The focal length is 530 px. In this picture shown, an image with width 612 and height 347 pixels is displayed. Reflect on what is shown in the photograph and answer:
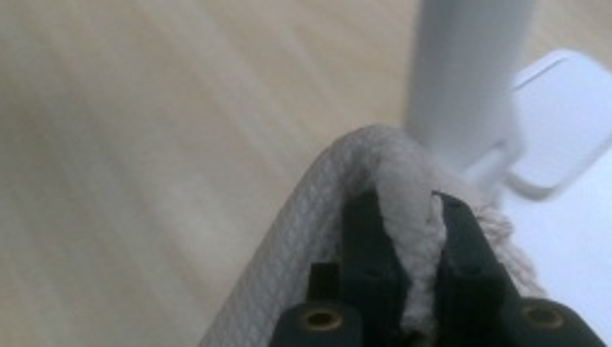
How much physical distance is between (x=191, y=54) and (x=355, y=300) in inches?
6.41

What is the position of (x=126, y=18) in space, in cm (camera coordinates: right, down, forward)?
(-7.1, -6.2, 22.0)

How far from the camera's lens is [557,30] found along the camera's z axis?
0.281 meters

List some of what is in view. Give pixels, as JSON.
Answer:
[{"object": "stem", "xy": [475, 20]}]

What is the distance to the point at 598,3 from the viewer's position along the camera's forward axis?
0.310 meters

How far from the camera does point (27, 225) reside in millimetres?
156

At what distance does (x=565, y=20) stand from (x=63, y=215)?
0.272 metres

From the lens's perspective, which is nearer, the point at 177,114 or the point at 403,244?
the point at 403,244

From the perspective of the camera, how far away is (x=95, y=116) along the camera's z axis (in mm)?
185

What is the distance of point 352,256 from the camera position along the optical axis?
0.257 feet

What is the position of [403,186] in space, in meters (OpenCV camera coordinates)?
(0.017, 0.002, 0.090)

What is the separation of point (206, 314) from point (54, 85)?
101mm

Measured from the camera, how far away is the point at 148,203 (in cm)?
16.6

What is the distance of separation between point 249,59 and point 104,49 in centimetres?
5.4

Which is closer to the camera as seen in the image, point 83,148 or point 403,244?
point 403,244

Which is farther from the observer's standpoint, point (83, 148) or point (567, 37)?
point (567, 37)

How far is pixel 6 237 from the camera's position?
0.152 m

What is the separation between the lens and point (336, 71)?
223mm
